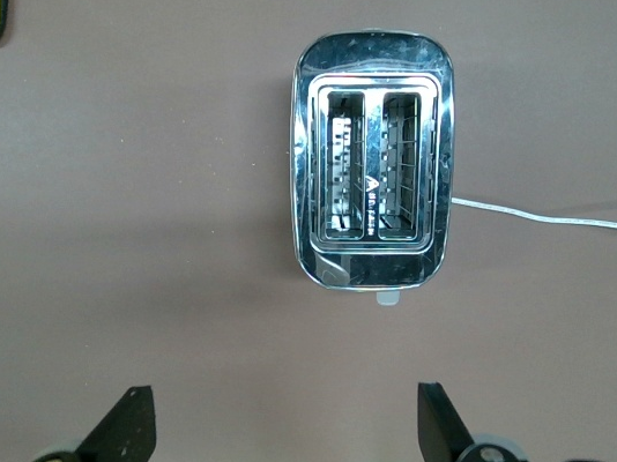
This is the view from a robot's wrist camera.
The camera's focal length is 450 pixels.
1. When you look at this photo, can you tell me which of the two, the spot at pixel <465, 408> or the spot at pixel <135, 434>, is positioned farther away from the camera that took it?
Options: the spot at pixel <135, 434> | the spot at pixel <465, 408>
the spot at pixel <465, 408>
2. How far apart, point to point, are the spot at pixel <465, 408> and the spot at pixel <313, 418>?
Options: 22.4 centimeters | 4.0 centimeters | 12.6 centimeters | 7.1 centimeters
22.4 centimeters
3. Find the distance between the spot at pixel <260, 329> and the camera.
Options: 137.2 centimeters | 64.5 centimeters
64.5 centimeters
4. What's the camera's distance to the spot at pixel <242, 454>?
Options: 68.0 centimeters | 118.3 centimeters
68.0 centimeters
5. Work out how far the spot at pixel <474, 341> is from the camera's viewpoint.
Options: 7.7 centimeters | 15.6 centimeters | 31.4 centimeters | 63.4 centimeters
63.4 centimeters
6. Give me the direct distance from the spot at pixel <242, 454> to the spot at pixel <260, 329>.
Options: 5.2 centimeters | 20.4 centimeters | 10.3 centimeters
20.4 centimeters
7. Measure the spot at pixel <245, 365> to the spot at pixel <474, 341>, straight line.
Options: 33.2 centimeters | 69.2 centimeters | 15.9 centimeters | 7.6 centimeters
33.2 centimeters
